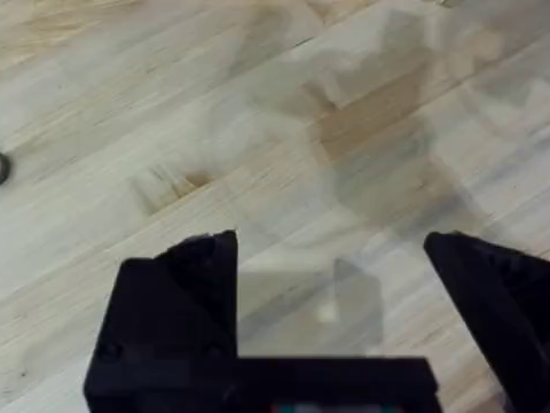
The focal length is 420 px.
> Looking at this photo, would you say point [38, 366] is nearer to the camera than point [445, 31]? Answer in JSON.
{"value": true}
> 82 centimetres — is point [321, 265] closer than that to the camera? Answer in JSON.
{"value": true}
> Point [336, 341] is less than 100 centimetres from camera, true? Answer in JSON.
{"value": true}
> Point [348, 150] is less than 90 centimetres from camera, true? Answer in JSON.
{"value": true}
